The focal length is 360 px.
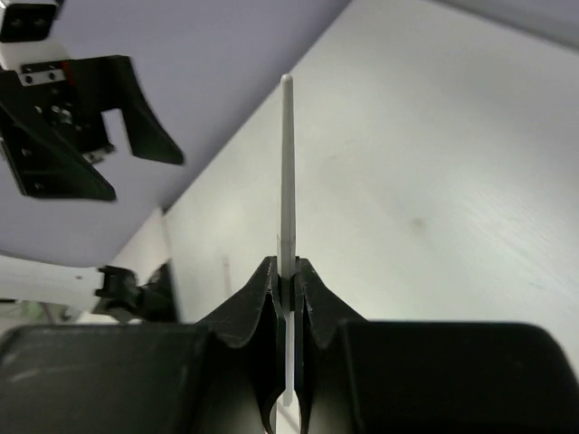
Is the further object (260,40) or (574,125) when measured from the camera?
(260,40)

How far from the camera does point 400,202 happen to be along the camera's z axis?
473mm

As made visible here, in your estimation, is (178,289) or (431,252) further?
(178,289)

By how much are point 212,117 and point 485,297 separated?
668 millimetres

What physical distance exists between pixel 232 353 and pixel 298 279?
7.1 centimetres

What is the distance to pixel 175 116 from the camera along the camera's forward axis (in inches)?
30.95

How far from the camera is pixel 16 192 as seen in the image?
0.758 metres

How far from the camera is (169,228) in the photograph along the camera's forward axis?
82.4cm

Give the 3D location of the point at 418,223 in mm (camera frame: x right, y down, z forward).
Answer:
(165, 10, 445)

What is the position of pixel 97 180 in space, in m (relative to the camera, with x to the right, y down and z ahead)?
(-0.150, -0.028, 0.281)

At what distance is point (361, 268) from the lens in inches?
18.57

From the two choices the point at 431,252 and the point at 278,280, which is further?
the point at 431,252

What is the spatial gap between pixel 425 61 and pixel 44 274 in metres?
0.681

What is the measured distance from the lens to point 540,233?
0.357m

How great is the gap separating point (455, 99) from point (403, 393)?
0.531 m

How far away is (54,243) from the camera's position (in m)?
0.880

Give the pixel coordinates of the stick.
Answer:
(287,172)

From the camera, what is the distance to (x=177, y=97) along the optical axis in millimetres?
761
